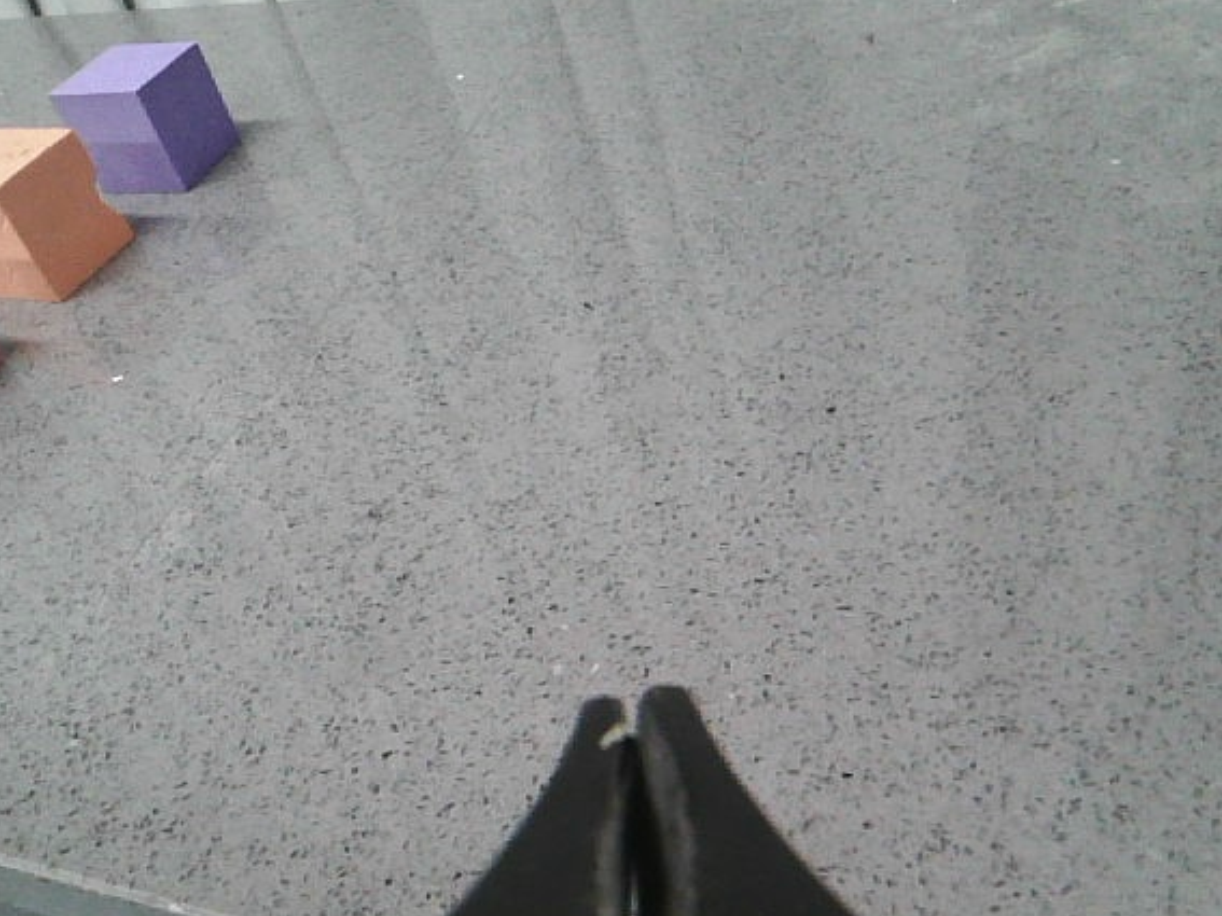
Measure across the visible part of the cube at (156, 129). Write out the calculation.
Real size ≈ 9.1 cm
Edges: (110, 47), (189, 186)
Size in the image = √((189 - 110)² + (186 - 47)²) = 160 px
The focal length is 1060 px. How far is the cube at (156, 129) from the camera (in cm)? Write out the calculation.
Distance = focal length · real size / size in the image = 1060 · 9.1 / 160 = 60.3 cm
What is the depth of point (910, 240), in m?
0.45
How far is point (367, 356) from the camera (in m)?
0.46
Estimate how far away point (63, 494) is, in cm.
42.5
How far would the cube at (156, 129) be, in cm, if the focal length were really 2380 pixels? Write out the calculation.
Distance = focal length · real size / size in the image = 2380 · 9.1 / 160 = 135.4 cm
